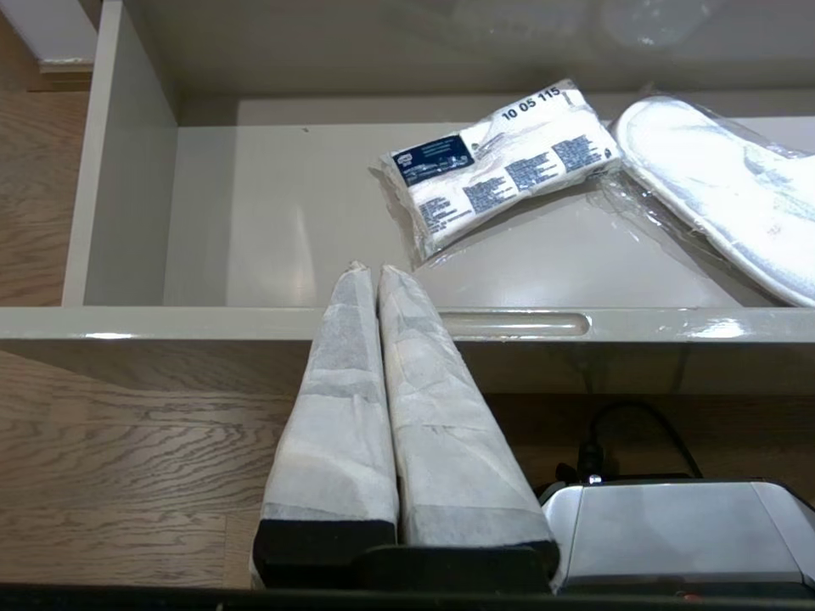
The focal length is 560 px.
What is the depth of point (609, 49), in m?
0.505
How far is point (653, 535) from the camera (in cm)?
58.5
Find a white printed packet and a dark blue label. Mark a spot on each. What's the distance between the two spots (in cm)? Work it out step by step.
White printed packet: pixel (541, 145), depth: about 50.2 cm
Dark blue label: pixel (443, 155), depth: about 52.3 cm
Gap in the image plane: about 8.5 cm
Depth gap = 52.3 - 50.2 = 2.1 cm
Total distance = sqrt(gap in the image plane^2 + depth gap^2) = sqrt(8.5^2 + 2.1^2) = 8.8 cm
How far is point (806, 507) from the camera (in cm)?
59.2
